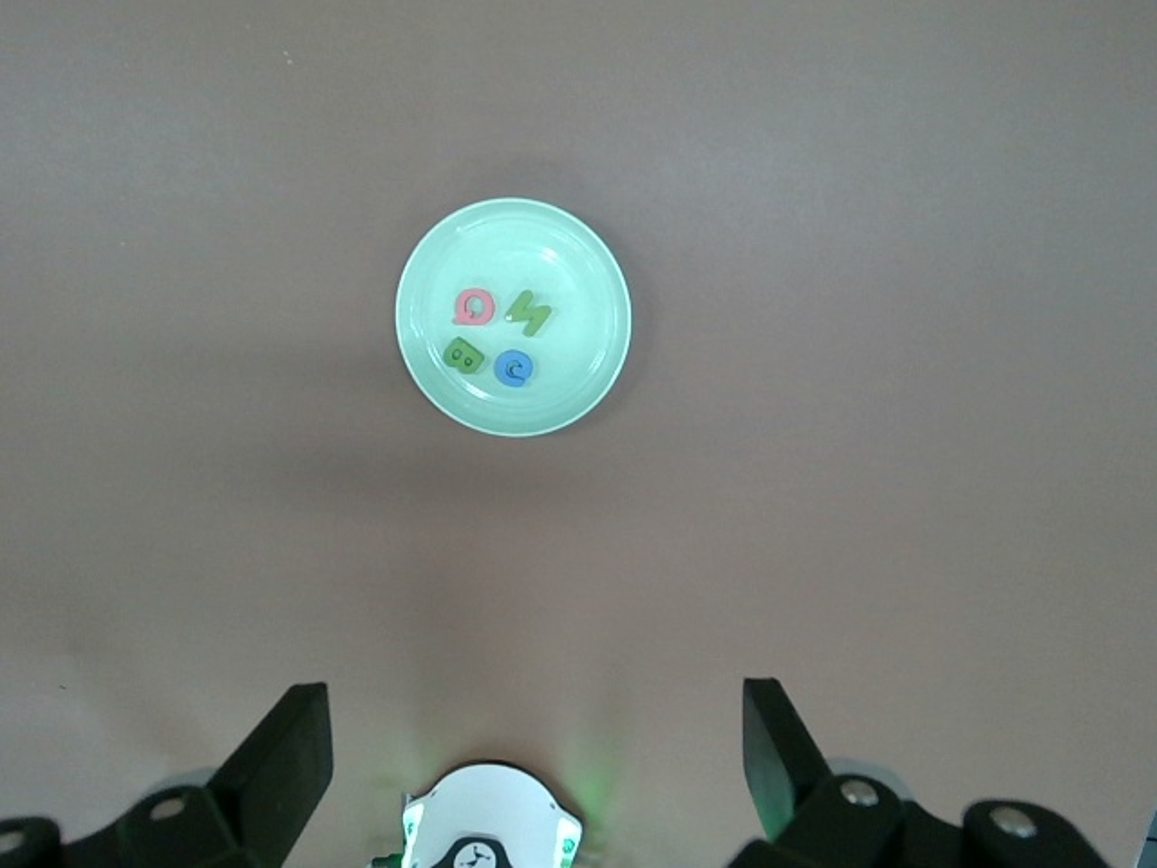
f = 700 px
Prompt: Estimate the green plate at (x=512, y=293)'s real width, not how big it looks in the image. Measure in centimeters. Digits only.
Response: 19.6

